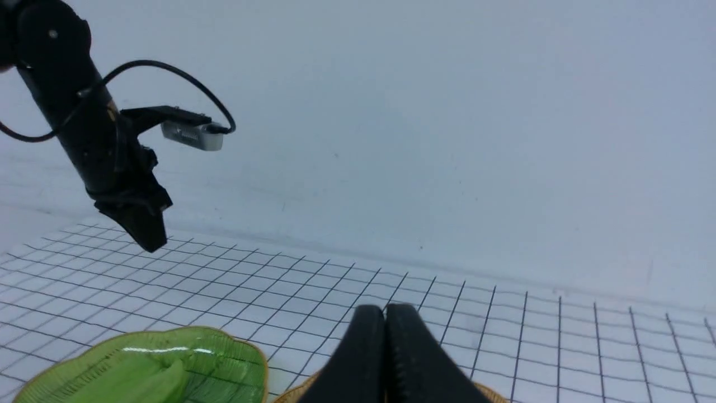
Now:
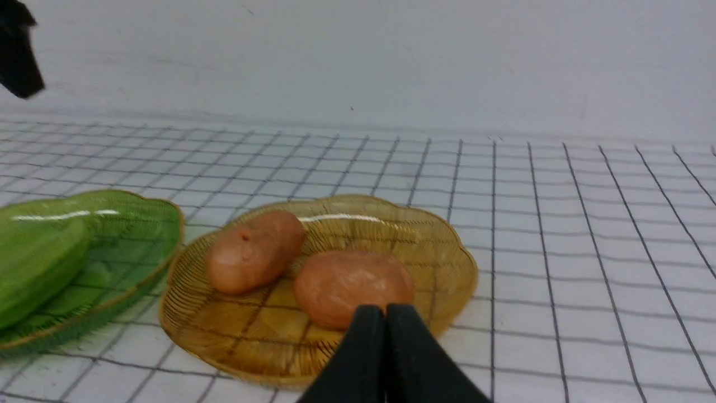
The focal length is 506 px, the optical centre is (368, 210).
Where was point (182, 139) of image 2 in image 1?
[266, 264]
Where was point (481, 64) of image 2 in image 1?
[549, 225]
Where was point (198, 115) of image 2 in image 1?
[282, 239]
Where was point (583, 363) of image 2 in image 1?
out of view
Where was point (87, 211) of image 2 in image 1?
[184, 348]
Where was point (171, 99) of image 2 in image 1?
[260, 224]
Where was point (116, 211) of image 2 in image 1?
[209, 350]
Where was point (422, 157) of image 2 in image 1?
[487, 308]
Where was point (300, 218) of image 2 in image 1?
hidden
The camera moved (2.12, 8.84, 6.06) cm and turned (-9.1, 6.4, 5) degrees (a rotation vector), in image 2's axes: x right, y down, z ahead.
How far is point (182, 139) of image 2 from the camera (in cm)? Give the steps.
Match in image 1: (266, 264)
Lens distortion: small
With the camera's turn undone = (266, 264) rotated by (9.1, -6.4, -5) degrees = (208, 195)
Parallax in y = 195 - 139 = 56 px
Pixels from centre = 195 - 210 = -15 px
Depth = (focal length * move down - pixels from centre * move ahead) / parallax = (506 * 8.84 - (-15) * 6.06) / 56 = (4473.04 - (-90.9)) / 56 = 4563.94 / 56 = 81.5 cm
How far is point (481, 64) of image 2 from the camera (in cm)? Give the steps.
Match in image 1: (549, 225)
Lens distortion: small
With the camera's turn undone = (549, 225) rotated by (9.1, -6.4, -5) degrees = (486, 132)
Parallax in y = 132 - 64 = 68 px
Pixels from centre = 132 - 210 = -78 px
Depth = (focal length * move down - pixels from centre * move ahead) / parallax = (506 * 8.84 - (-78) * 6.06) / 68 = (4473.04 - (-472.68)) / 68 = 4945.72 / 68 = 72.7 cm
